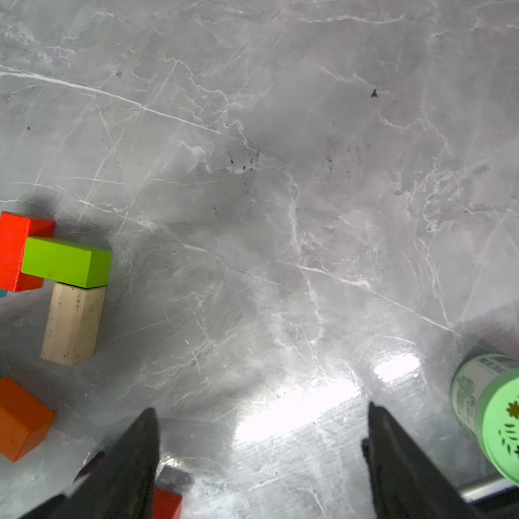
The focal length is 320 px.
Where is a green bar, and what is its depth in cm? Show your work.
Position in the image: (66, 262)
Opposite edges: (62, 282), (71, 241)
Apparent size = sqrt((71 - 62)^2 + (282 - 241)^2) = 42 px
Actual size ≈ 3.3 cm
Depth = focal length * actual size / apparent size = 320 * 3.3 / 42 = 25.1 cm
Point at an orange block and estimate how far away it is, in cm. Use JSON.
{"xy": [5, 414], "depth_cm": 27.7}
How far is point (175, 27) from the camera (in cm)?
29.1
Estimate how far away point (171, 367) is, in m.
0.28
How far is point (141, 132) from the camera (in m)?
0.29
